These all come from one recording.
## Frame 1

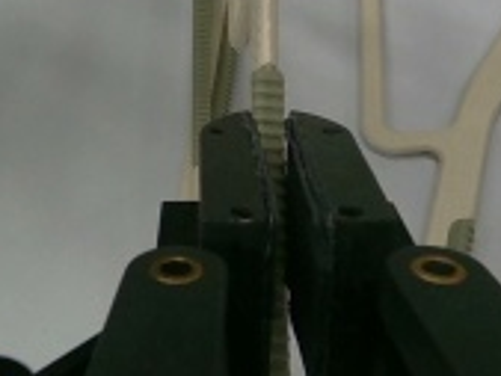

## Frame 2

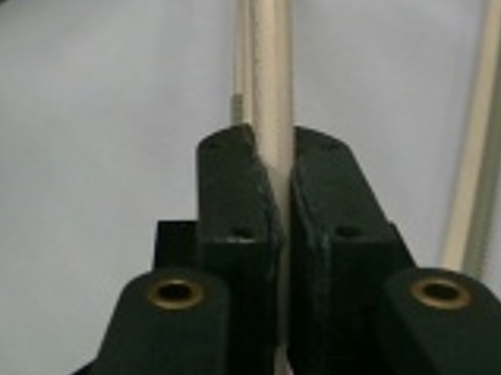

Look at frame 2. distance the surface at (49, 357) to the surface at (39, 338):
0.9 cm.
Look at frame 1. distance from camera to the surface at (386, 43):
20.9 cm.
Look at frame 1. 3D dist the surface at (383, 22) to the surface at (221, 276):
16.3 cm.
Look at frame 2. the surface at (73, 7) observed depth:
34.9 cm.
